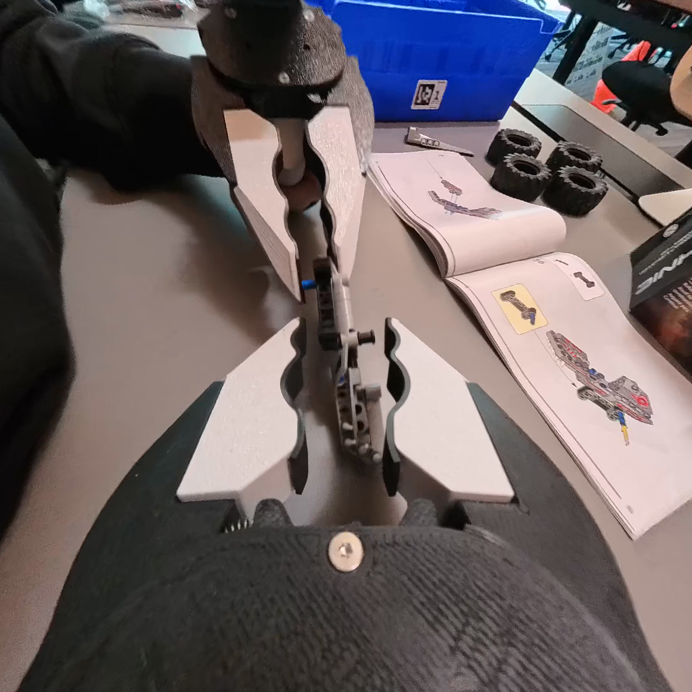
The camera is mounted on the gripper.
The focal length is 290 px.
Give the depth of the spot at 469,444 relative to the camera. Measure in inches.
2.9 in.
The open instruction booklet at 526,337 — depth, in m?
0.219 m.
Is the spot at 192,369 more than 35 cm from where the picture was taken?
Nope.
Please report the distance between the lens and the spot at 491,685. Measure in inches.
1.5 in.
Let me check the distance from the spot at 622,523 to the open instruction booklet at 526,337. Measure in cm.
11.9 cm.
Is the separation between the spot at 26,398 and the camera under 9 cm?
Nope.
